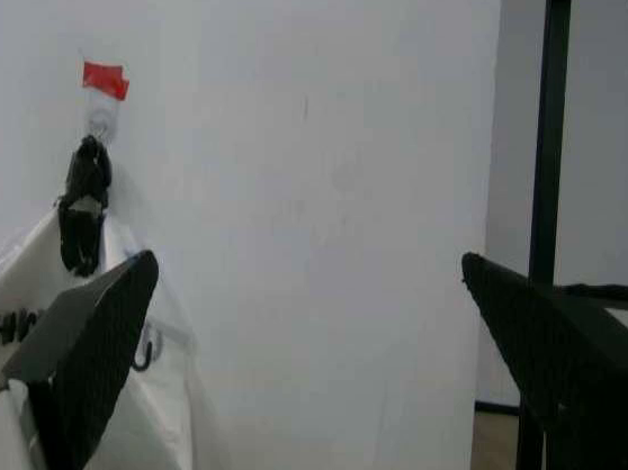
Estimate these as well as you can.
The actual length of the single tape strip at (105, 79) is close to 6.1 centimeters.
